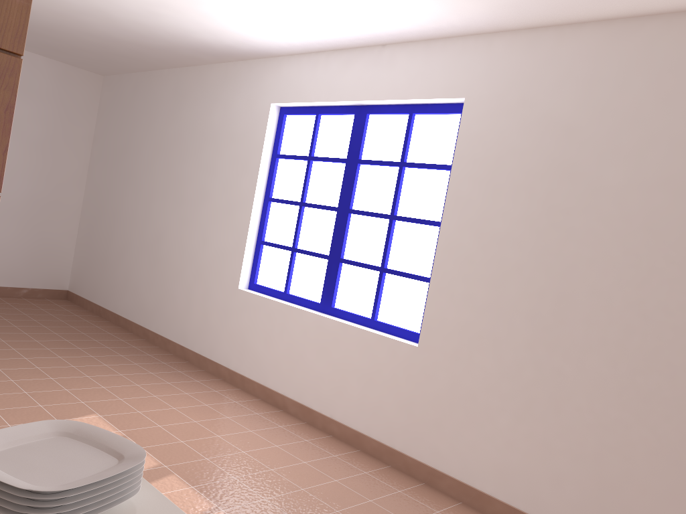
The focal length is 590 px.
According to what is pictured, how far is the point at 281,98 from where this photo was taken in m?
4.43

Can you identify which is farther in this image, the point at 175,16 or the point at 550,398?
the point at 175,16

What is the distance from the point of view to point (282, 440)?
3.51 metres

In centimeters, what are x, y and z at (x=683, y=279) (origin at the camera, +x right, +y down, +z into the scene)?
(144, 9, 251)

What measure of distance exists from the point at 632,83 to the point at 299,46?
2.26 m

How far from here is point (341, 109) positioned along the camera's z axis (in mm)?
4124

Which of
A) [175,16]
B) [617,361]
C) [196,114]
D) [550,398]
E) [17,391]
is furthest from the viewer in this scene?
[196,114]

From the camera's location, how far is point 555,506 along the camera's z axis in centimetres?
278

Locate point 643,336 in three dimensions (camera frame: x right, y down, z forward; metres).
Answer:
(1.31, 0.35, 2.60)

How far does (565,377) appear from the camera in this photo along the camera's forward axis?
111 inches

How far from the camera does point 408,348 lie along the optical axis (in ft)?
11.3

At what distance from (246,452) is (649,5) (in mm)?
2935

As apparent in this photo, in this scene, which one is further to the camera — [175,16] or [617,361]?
[175,16]

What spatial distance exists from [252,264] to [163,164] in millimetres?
1569

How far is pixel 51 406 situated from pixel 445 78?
2.94 meters

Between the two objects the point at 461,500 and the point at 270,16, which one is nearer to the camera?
the point at 461,500

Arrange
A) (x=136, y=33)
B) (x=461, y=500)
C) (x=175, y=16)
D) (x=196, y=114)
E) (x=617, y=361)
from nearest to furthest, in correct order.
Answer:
(x=617, y=361) < (x=461, y=500) < (x=175, y=16) < (x=136, y=33) < (x=196, y=114)

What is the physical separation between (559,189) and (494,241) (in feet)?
1.38

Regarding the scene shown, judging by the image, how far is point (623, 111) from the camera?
2747 millimetres

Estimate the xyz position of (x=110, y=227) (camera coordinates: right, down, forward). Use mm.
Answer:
(-2370, -298, 6067)

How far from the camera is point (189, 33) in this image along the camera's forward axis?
4.30 m

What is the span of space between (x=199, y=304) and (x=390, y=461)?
2199 mm

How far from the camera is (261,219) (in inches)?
181
